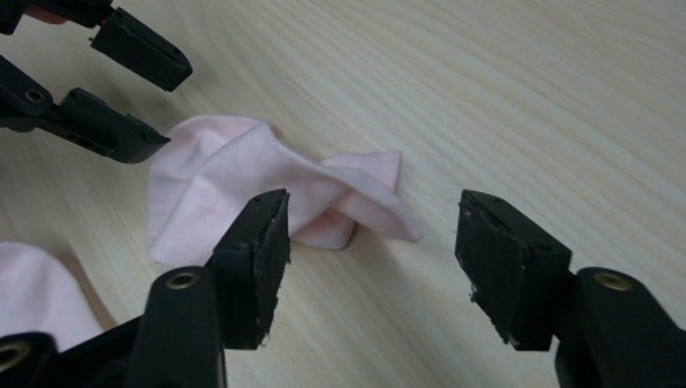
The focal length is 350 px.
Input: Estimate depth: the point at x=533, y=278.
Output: 7.0cm
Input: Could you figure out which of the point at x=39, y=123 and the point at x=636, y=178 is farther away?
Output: the point at x=636, y=178
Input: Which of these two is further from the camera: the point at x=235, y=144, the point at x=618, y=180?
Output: the point at x=618, y=180
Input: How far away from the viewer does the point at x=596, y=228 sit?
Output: 16.2cm
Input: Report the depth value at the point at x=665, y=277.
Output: 15.3cm
